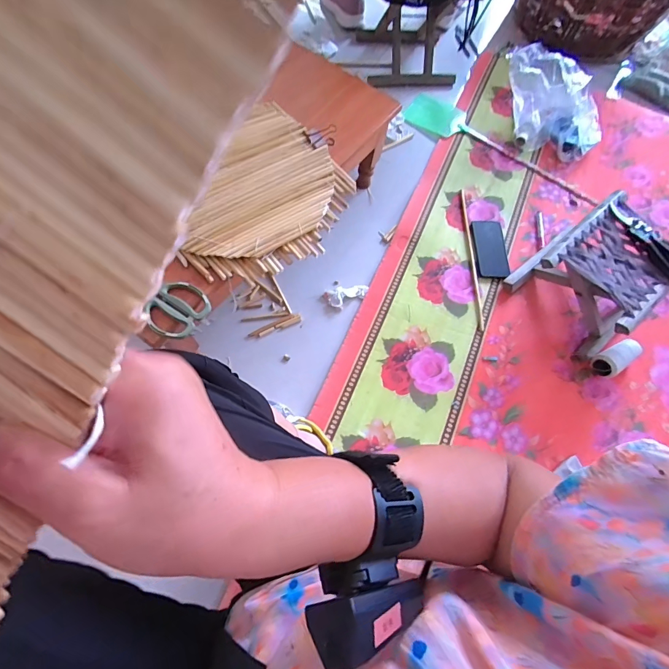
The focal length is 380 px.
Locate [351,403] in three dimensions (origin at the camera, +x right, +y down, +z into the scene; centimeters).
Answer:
(3.6, 14.3, 78.9)

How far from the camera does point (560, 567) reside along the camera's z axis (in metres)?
0.198

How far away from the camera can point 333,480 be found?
0.625 ft

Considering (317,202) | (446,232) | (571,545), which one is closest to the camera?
(571,545)

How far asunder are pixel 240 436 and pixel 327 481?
21.6 cm

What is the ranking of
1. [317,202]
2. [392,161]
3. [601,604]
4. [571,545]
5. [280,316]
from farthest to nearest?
1. [392,161]
2. [280,316]
3. [317,202]
4. [571,545]
5. [601,604]

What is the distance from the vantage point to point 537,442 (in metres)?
0.779

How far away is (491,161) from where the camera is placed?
3.396ft

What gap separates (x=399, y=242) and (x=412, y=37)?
0.752 meters

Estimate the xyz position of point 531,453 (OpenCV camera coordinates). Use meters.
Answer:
(0.400, 0.242, 0.773)

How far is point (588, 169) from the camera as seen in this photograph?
1005mm

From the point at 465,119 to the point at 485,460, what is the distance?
3.611 ft

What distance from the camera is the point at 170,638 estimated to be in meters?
0.365

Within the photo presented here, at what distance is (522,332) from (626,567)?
0.753 m

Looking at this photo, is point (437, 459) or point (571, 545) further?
point (437, 459)

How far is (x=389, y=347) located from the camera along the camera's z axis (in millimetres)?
836

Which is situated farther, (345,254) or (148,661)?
(345,254)

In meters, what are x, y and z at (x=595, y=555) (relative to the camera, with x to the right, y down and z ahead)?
(0.127, 0.108, 0.186)

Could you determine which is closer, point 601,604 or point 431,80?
point 601,604

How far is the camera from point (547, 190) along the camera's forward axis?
1002mm

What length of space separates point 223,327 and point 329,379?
25.7cm

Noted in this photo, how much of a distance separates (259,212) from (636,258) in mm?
741

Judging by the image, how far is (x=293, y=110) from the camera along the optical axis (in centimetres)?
83.9
